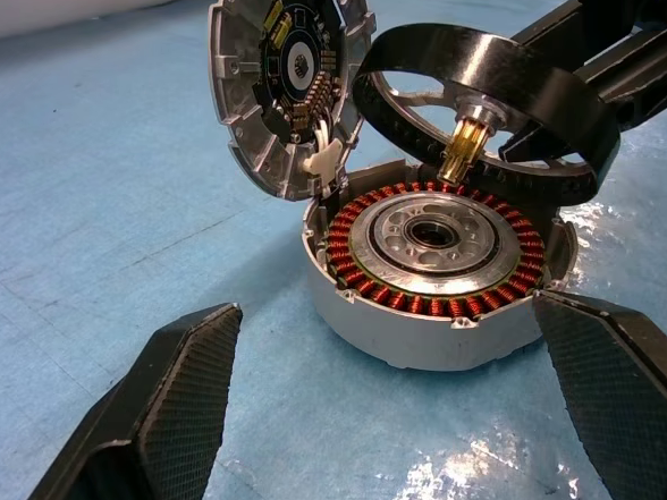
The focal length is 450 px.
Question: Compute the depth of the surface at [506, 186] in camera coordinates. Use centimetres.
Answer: It's 16.6 cm away.

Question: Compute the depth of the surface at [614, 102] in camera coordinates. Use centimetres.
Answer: It's 12.4 cm away.

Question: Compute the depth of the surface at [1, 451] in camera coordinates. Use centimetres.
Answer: It's 12.9 cm away.

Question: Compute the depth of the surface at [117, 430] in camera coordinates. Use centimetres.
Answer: It's 6.2 cm away.

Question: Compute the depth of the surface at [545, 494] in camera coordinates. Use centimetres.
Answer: It's 11.6 cm away.

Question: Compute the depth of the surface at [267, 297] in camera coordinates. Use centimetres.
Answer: It's 17.3 cm away.

